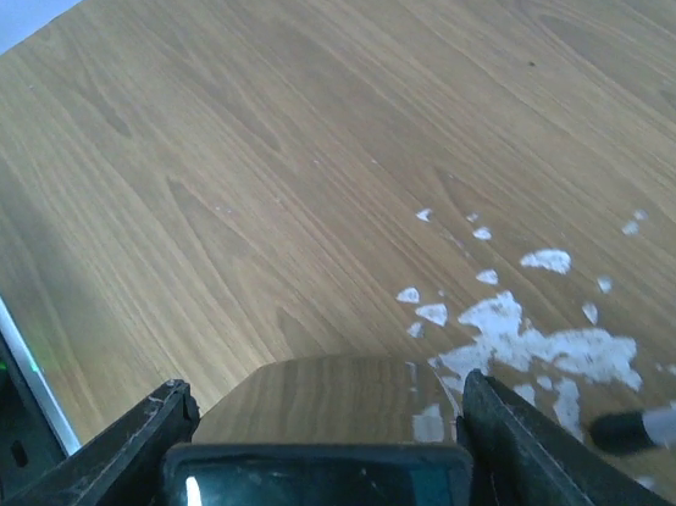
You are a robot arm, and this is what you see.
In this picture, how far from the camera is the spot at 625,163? The spot at 625,163 sits about 29.2cm away.
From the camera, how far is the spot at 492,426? Approximately 8.3cm.
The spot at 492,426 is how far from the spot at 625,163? roughly 27.1cm
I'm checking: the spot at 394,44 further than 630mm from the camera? No.
